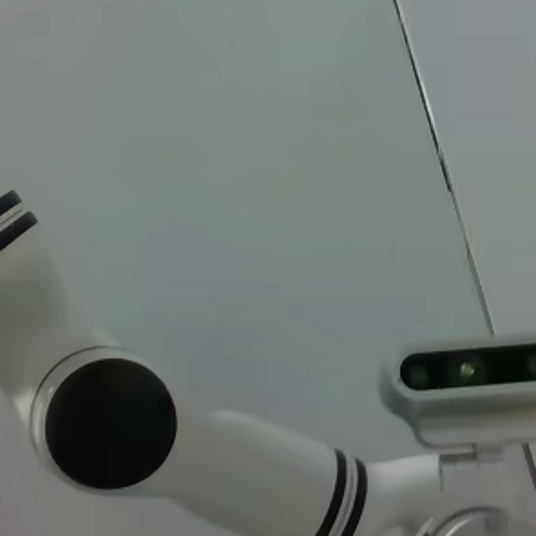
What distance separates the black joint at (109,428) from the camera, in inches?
About 19.0 inches.
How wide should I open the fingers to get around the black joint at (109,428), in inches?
It measures about 2.2 inches.
